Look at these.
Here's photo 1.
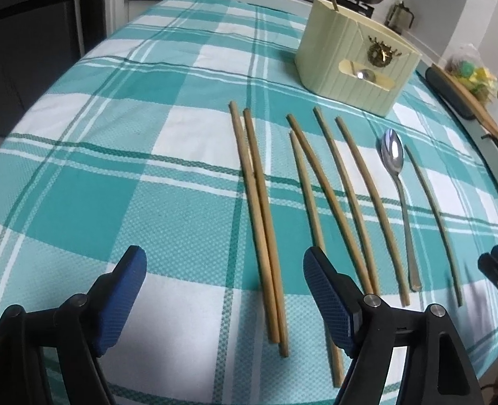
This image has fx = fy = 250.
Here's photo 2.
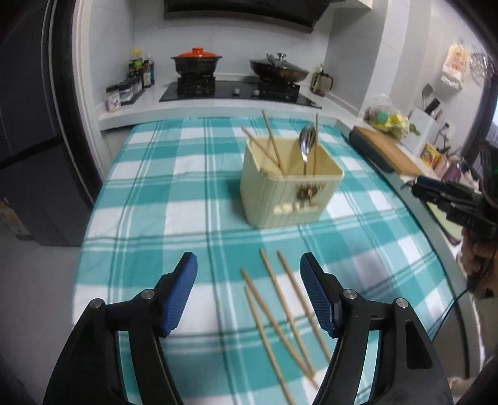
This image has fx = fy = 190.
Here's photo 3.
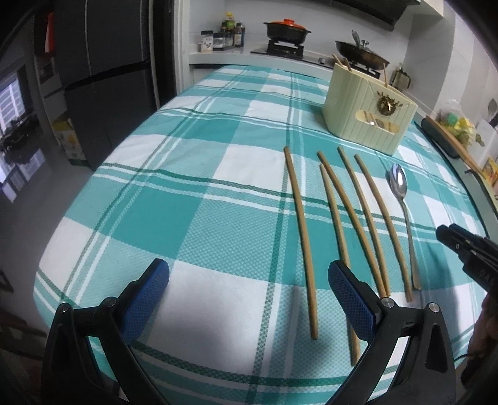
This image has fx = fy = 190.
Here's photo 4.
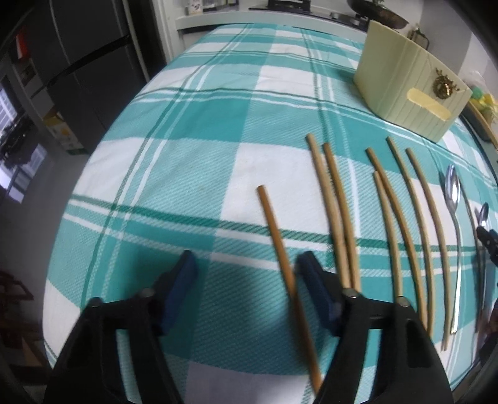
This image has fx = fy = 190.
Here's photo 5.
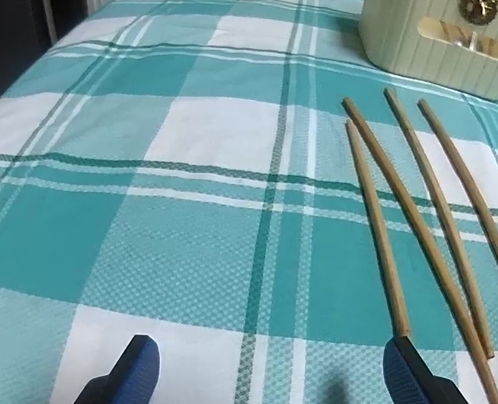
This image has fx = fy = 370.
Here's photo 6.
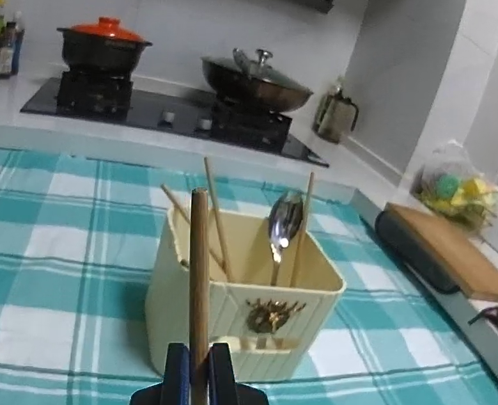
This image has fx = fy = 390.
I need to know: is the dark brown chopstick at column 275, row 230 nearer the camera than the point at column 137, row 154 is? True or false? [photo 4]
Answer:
True.
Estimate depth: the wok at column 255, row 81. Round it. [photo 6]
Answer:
Maybe 37 in.
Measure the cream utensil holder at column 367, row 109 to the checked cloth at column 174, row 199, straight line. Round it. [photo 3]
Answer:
Somewhere around 13 in.
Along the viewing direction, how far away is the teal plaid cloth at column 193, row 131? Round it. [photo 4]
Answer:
Close to 7 in.
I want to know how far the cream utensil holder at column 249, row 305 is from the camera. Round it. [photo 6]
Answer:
About 12 in from the camera.
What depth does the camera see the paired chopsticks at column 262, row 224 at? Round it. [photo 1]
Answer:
It's 7 in away.
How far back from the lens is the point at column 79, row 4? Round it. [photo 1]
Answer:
Roughly 18 in.
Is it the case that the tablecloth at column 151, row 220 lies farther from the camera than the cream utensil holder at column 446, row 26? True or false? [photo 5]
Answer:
False.
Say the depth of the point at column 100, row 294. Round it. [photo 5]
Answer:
6 in, roughly.
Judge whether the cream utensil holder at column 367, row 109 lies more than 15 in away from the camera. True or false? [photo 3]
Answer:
False.
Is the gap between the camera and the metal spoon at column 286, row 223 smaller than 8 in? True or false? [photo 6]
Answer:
False.
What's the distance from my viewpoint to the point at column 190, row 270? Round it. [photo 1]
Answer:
6 in, roughly.
